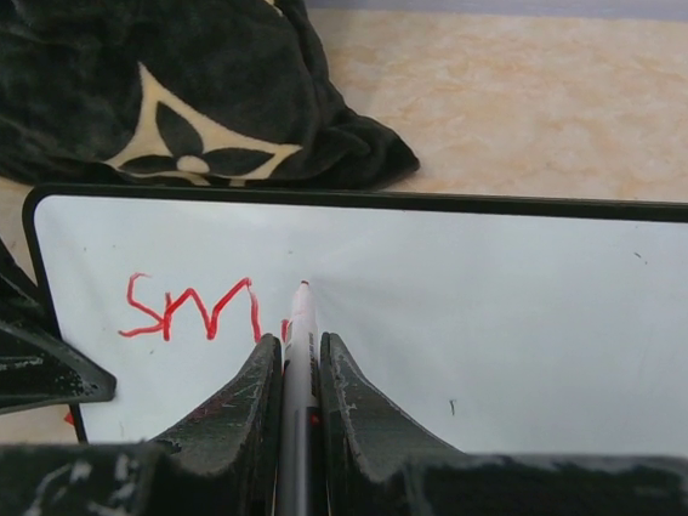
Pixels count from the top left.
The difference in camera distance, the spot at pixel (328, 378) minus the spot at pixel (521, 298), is -86 millimeters.
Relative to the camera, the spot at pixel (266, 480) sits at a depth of 82 millimeters.
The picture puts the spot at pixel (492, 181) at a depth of 436 millimeters.
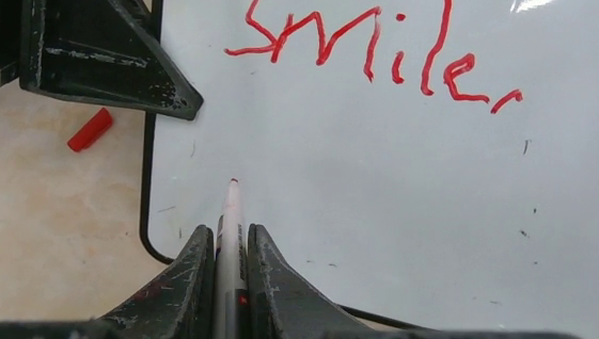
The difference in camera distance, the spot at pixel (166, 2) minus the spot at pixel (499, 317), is -46 millimeters.
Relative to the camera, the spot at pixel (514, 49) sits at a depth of 215 millimeters.
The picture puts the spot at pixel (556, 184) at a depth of 238 millimeters.
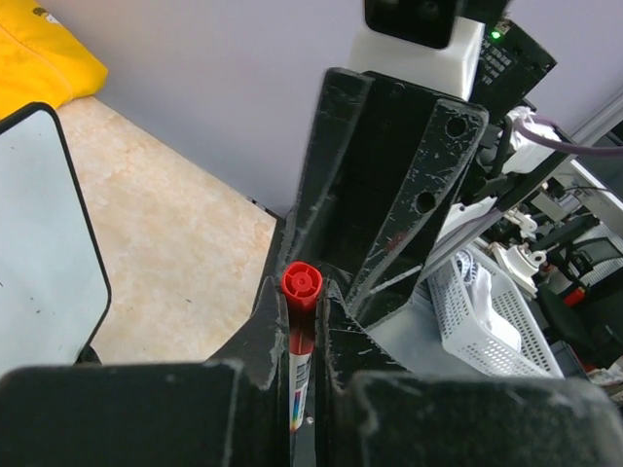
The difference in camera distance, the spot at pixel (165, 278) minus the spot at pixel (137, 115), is -225 millimeters.
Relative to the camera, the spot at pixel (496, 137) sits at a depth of 325 millimeters.
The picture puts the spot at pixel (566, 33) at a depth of 643 millimeters.
